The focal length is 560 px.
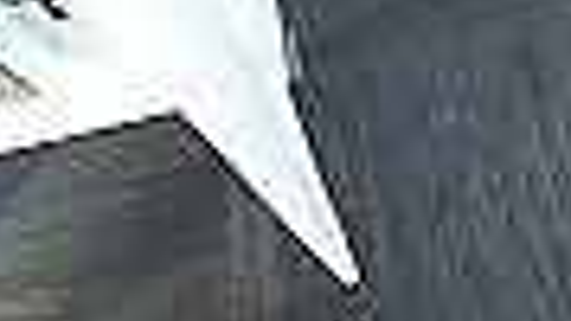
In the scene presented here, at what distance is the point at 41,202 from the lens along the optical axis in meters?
1.054

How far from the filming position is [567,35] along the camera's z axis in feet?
2.943

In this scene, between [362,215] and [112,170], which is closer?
[362,215]

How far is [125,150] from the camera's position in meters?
1.046

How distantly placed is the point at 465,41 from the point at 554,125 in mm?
202

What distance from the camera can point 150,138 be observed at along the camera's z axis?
3.420 feet

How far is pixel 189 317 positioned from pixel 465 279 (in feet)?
1.419

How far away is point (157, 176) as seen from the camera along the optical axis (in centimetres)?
100.7

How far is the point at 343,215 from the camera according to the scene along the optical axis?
89.0 cm

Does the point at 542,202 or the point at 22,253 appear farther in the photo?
the point at 22,253

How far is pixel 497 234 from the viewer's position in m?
0.818

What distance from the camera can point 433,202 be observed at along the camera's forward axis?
0.859m

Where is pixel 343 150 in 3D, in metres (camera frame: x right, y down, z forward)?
(0.096, -0.016, 0.929)

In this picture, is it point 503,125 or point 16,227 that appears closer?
point 503,125

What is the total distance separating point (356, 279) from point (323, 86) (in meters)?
0.342

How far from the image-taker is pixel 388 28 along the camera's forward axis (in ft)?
3.243

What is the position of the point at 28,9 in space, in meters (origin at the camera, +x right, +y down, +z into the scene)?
(-0.408, -0.240, 0.895)

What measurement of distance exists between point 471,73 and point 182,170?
518 millimetres

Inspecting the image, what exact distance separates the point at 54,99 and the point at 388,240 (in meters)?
0.639

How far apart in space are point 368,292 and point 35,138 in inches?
27.86

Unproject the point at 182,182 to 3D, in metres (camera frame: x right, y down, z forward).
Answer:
(-0.181, 0.040, 0.988)
